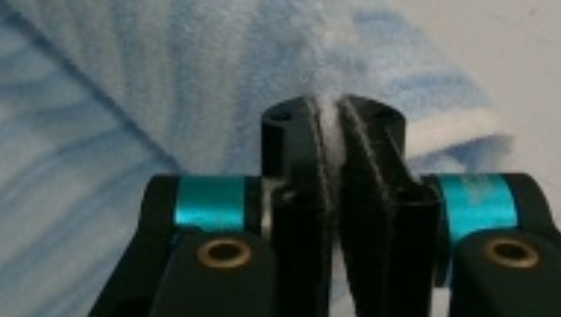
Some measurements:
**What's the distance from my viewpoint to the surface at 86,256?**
16.9 centimetres

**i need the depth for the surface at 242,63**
15.3 centimetres

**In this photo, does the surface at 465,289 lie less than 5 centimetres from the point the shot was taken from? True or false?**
false

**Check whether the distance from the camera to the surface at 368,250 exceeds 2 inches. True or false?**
true

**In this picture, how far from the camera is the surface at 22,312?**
15.9 centimetres

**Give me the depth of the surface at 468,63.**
22.3 centimetres

